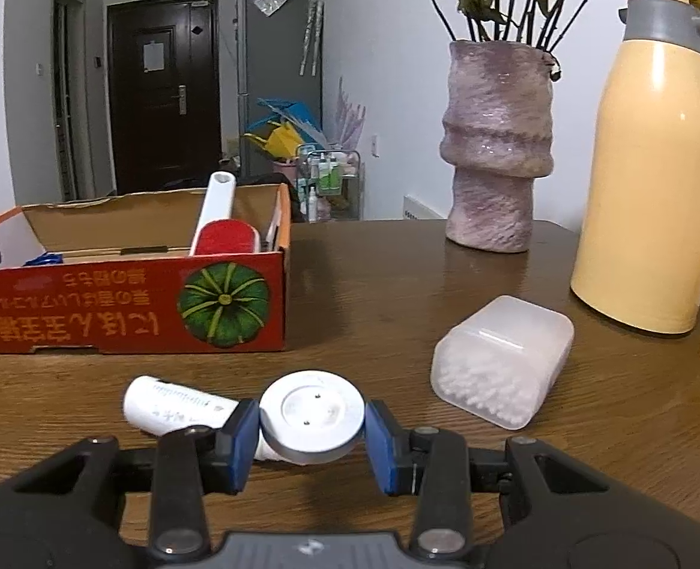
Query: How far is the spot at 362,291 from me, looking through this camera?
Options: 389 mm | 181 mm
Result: 389 mm
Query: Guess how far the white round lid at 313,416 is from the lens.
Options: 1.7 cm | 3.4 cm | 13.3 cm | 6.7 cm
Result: 13.3 cm
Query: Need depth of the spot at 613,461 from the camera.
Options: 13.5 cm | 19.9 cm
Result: 19.9 cm
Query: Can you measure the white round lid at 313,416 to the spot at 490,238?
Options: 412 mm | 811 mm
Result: 412 mm
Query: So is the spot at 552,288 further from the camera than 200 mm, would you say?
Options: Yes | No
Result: Yes
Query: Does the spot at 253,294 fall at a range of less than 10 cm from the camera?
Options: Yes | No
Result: No
